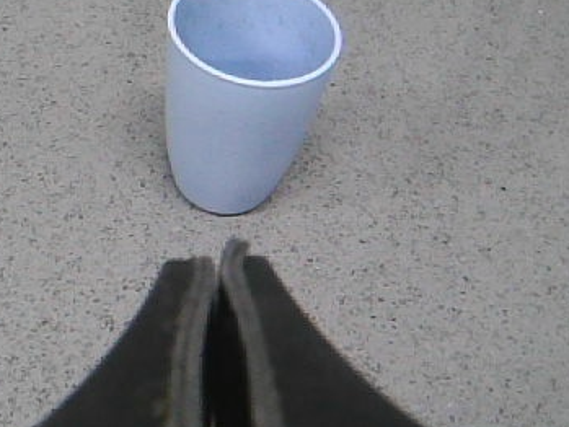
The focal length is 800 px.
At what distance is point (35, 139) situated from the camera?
422 millimetres

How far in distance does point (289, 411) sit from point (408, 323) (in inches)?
12.87

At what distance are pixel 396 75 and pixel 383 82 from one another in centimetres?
1.2

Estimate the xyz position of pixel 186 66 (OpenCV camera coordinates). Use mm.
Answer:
(-41, -62, 331)

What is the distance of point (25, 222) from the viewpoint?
38.8cm

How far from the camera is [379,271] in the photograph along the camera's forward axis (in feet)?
1.35

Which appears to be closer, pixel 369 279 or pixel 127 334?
pixel 127 334

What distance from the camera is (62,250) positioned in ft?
1.26

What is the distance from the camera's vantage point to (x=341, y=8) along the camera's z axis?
549 mm

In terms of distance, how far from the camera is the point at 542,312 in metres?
0.42

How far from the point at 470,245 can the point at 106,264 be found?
0.623 ft

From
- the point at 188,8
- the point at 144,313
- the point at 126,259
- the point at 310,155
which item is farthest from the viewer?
the point at 310,155

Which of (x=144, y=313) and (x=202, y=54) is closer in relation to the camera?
(x=144, y=313)

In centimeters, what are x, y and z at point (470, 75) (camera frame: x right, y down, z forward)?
(12.1, -9.0, 52.8)

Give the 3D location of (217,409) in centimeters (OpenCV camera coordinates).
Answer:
(-0.9, 2.5, 10.6)

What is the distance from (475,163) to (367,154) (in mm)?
64

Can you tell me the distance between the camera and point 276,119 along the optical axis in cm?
34.7

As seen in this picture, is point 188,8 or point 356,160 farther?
point 356,160

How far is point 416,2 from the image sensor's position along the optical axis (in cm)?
57.1

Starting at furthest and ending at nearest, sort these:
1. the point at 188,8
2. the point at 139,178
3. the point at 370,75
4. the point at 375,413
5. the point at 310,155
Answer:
the point at 370,75 → the point at 310,155 → the point at 139,178 → the point at 188,8 → the point at 375,413

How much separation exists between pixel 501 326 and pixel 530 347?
1.6 centimetres

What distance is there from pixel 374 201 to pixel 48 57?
0.688 ft

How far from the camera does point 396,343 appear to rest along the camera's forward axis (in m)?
0.39
